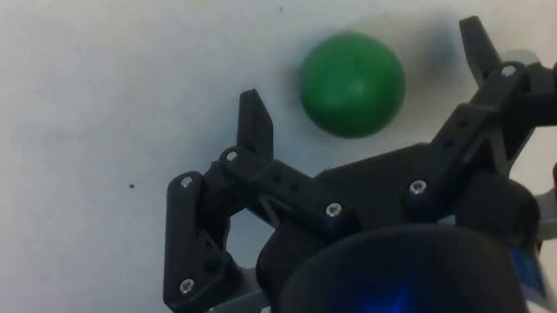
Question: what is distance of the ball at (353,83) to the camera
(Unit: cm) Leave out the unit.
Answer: 22.5

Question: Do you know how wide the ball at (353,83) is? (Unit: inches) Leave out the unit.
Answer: 1.7

